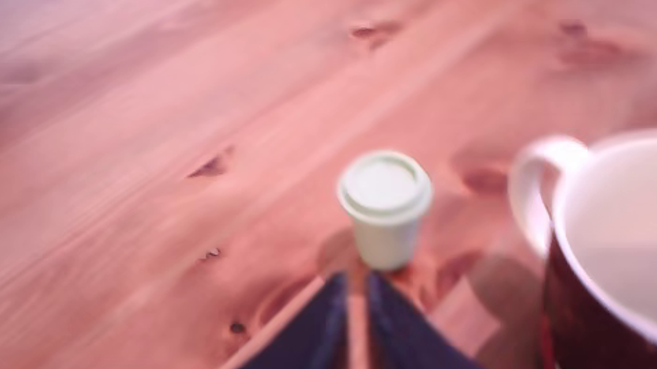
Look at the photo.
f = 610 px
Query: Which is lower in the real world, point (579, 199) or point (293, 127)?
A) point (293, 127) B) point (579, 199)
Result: A) point (293, 127)
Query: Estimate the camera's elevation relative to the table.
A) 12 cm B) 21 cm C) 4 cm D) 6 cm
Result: B) 21 cm
